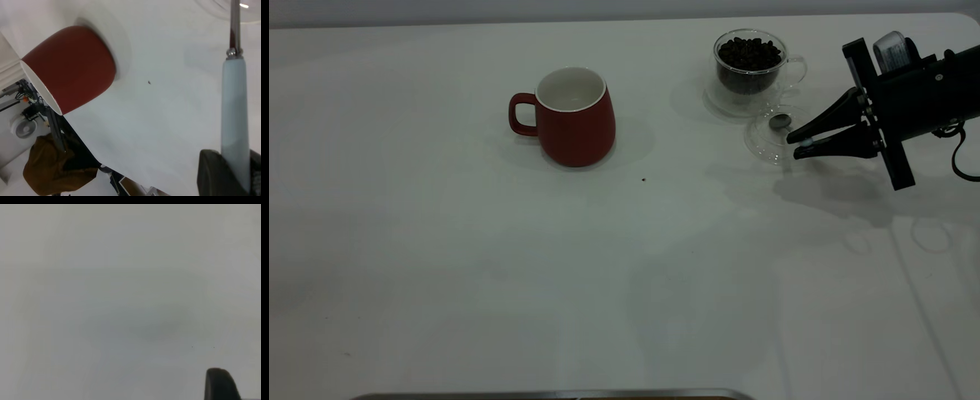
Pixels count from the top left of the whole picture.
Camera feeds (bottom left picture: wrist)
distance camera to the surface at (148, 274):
53.4 centimetres.
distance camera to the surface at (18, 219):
59.6 centimetres.
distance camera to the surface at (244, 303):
50.4 centimetres.
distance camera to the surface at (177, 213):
58.9 centimetres.
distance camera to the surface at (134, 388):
45.3 centimetres.
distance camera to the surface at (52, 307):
51.4 centimetres.
